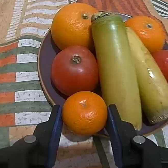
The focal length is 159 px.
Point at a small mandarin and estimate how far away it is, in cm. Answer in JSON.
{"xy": [85, 113], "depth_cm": 10.5}
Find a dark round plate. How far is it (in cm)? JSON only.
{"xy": [42, 58], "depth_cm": 17.5}
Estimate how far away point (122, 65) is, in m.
0.14
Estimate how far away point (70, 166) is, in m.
0.12
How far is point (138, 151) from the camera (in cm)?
7.0
